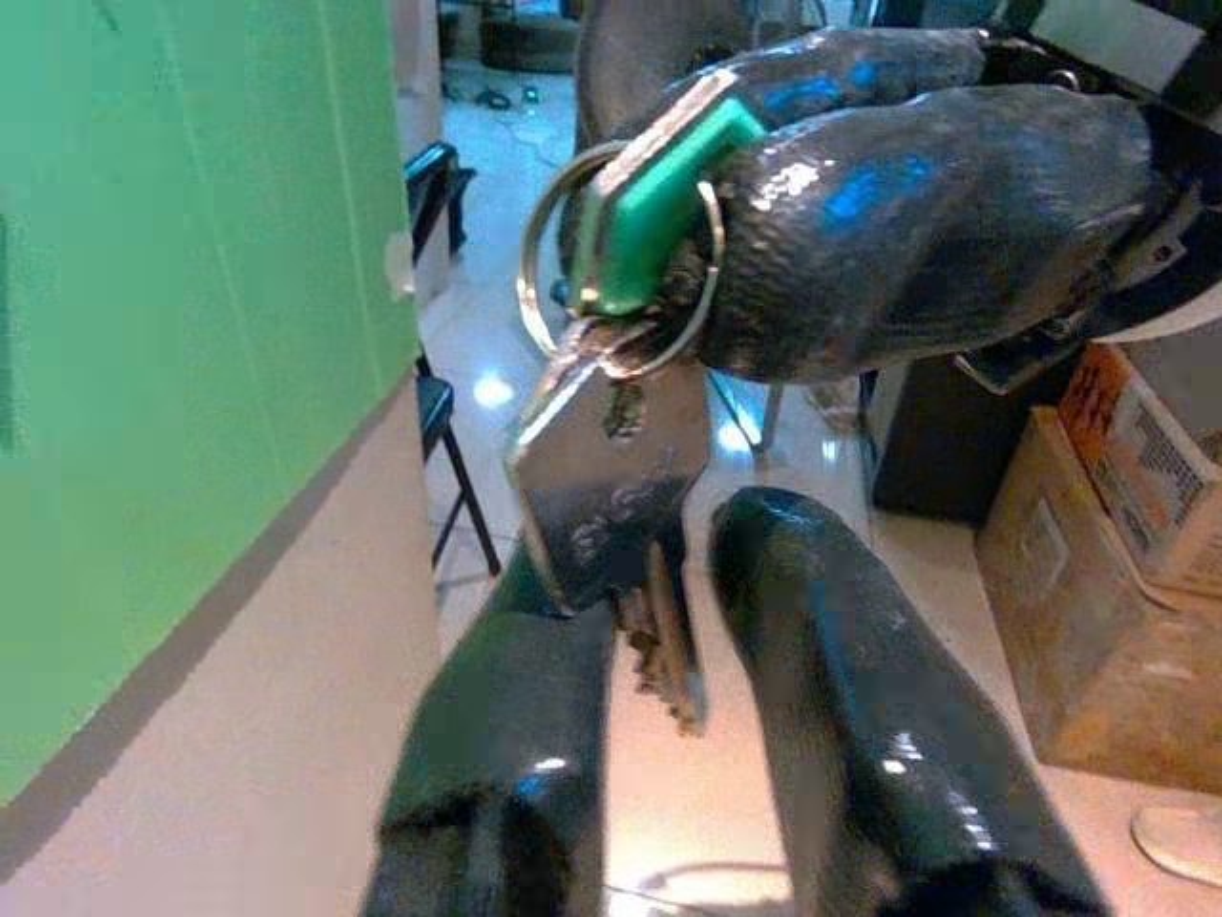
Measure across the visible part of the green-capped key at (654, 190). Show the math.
Real size ~ 2.5 cm
Opposite edges: (572, 311), (734, 74)
Size in the image = sqrt((734 - 572)**2 + (311 - 74)**2) = 287 px
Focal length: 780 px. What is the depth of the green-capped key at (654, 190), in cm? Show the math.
Distance = focal length * real size / size in the image = 780 * 2.5 / 287 = 6.8 cm
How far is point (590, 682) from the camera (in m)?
0.068
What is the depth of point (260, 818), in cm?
50.9
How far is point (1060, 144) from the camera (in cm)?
8.2
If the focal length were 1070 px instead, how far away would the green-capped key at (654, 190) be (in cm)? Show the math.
Distance = focal length * real size / size in the image = 1070 * 2.5 / 287 = 9.3 cm
